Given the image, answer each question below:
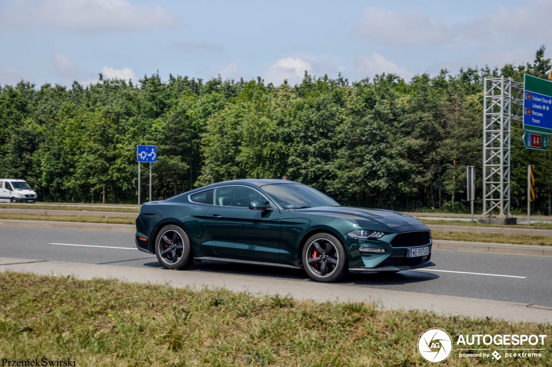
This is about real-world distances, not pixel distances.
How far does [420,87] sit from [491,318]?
43.3 metres

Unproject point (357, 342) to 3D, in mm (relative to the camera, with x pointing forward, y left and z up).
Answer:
(4980, -690, -1348)

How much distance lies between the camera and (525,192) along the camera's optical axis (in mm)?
38188

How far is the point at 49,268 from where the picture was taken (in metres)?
9.39

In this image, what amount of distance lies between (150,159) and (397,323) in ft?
71.5

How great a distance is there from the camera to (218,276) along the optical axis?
30.0ft

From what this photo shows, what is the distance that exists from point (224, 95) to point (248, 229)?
6488cm

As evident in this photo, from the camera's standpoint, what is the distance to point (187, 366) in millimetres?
4551

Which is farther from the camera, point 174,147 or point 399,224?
point 174,147

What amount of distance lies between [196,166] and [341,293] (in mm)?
50940

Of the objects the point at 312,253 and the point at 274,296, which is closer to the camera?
the point at 274,296

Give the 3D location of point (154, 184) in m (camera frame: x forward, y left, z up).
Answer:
(57.25, 11.85, -0.08)

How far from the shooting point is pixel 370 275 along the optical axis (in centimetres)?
949

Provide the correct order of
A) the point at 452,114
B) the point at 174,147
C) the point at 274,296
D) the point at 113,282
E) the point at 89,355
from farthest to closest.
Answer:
the point at 174,147
the point at 452,114
the point at 113,282
the point at 274,296
the point at 89,355

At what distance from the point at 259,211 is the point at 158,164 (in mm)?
43979

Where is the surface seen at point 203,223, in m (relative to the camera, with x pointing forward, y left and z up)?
(9.60, 1.18, -0.65)

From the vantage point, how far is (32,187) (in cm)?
6262

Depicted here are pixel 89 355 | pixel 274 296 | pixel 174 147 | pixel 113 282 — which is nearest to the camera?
pixel 89 355

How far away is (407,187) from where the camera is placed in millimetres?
40906

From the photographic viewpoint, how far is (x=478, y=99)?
47.2 m

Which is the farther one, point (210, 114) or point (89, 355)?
point (210, 114)

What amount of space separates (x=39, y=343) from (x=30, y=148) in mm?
62012

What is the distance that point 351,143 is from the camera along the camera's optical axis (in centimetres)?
4216
